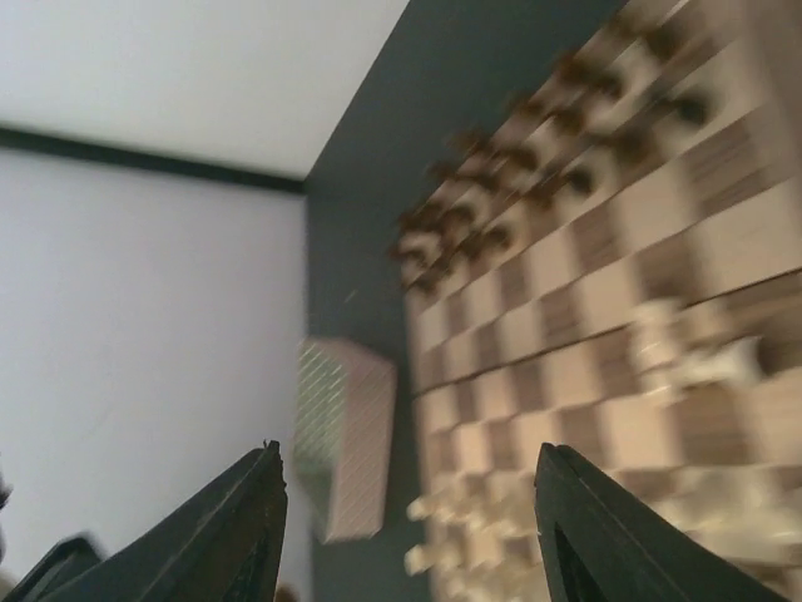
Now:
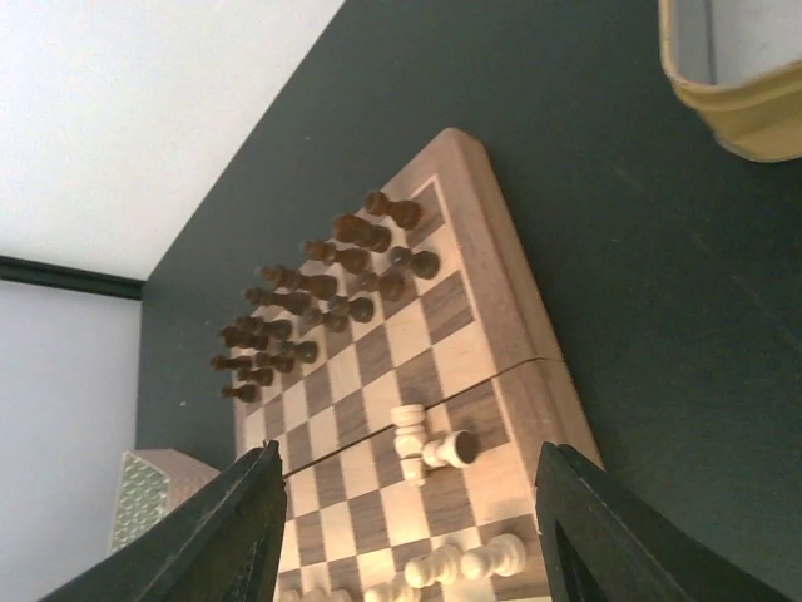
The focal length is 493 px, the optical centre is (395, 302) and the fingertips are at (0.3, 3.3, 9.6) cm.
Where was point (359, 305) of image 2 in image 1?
[577, 175]
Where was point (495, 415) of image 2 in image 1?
out of view
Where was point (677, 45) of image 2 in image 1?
out of view
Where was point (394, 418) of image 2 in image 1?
[633, 318]
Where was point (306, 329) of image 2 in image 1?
[501, 209]
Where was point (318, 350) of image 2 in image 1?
[516, 235]
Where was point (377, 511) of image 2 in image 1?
[599, 426]
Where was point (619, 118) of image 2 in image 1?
out of view
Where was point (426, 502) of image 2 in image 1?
[682, 423]
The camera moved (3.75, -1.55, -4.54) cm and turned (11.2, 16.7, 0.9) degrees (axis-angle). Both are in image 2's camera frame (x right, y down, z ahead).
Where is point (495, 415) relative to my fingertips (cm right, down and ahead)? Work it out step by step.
In image 1: out of view, so can't triangulate
Depth ~ 21.8 cm
Right of the camera = (x - centre x) * depth / focal length = (495 - 395) * 21.8 / 493 = 4.4 cm
Down from the camera = (y - centre y) * depth / focal length = (415 - 302) * 21.8 / 493 = 5.0 cm
Offset = (right, down, depth) - fingertips = (4.4, 5.0, 21.8) - (0.3, 3.3, 9.6) = (4.1, 1.7, 12.2) cm
Would the fingertips close on that exact spot? no
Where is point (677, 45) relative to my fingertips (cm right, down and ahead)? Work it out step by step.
In image 1: out of view, so can't triangulate
Depth ~ 15.8 cm
Right of the camera ~ 9.2 cm
Down from the camera ~ -8.4 cm
Offset = (right, down, depth) - fingertips = (9.2, -8.4, 15.8) - (0.3, 3.3, 9.6) = (8.9, -11.7, 6.2) cm
Would the fingertips close on that exact spot? no
